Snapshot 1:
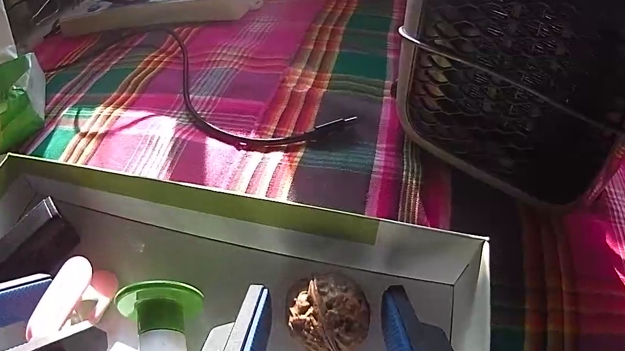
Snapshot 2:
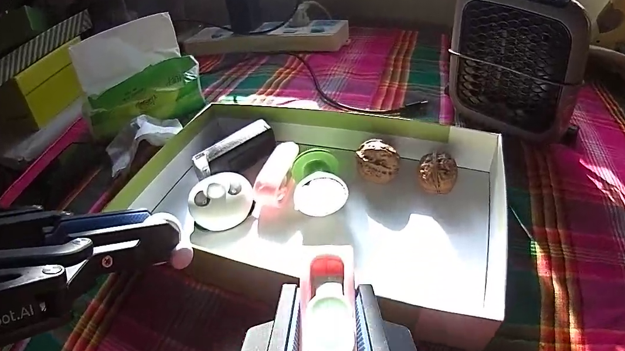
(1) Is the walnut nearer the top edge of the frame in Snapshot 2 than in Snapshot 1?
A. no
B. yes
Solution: B
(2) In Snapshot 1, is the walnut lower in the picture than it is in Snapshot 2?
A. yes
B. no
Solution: A
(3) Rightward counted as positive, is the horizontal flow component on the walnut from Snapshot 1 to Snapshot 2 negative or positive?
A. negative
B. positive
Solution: B
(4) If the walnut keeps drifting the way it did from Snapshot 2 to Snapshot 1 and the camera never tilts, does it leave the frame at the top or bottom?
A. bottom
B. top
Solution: A
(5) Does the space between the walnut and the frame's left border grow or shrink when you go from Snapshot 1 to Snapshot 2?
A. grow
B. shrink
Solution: A
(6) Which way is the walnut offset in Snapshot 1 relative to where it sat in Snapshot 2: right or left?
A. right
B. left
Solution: B
